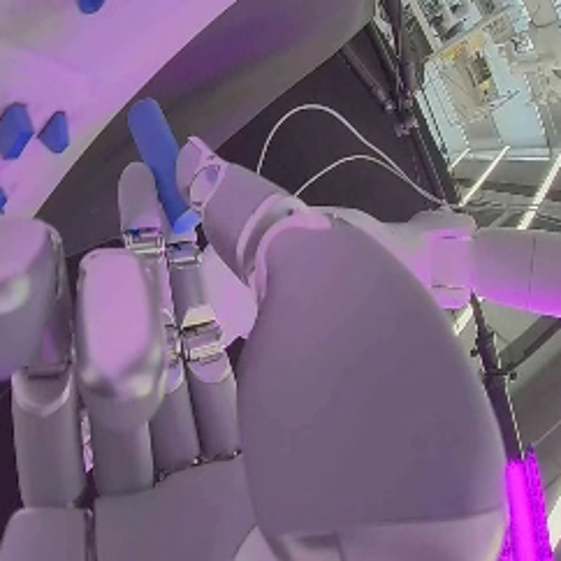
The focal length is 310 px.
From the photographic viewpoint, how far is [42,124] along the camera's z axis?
0.161m

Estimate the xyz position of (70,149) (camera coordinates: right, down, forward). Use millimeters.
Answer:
(-183, -93, 226)

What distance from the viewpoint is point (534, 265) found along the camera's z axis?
0.329 meters

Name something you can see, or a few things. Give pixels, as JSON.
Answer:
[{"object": "slim blue peg", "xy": [158, 165]}]

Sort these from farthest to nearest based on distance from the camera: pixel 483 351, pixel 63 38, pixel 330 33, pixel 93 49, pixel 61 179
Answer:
pixel 483 351, pixel 330 33, pixel 61 179, pixel 93 49, pixel 63 38

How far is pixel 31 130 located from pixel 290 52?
395 mm

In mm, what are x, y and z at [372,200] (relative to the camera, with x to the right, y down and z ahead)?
(205, -141, 674)

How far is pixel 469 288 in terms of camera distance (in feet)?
1.327

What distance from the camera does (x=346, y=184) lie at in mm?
668

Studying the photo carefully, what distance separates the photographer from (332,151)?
65.7 cm

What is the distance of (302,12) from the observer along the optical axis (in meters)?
0.325

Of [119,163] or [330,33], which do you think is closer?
[119,163]

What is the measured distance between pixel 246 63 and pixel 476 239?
0.365 m

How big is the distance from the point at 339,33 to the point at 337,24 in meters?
0.063

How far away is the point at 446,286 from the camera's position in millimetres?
409

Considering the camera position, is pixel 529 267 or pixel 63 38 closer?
pixel 63 38

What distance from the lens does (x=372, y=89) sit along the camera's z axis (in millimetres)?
635

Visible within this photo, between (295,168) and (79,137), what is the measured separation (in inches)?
19.28
